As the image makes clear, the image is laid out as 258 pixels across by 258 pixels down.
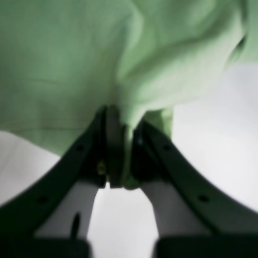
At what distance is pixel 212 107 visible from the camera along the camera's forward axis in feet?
0.676

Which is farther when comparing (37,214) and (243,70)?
(243,70)

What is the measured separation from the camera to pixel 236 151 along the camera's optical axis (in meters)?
0.212

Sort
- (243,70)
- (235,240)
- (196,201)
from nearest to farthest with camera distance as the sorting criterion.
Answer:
(235,240), (196,201), (243,70)

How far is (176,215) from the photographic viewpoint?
6.6 centimetres

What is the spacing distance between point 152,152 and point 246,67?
169 mm

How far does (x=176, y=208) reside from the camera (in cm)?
6.4

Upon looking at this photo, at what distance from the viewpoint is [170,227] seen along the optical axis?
7.4 centimetres

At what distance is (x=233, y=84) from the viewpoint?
20.1 cm

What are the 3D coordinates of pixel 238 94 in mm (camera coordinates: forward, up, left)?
(204, 35, -112)

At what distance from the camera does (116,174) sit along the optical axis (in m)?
0.098

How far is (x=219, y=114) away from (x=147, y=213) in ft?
0.440

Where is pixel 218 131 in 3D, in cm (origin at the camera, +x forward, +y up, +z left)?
(21.1, -0.3, -9.5)

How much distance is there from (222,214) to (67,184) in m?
0.046

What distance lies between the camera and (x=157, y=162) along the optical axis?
80 mm

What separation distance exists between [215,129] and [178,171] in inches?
6.23

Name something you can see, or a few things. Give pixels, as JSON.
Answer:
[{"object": "t-shirt", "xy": [19, 72]}]
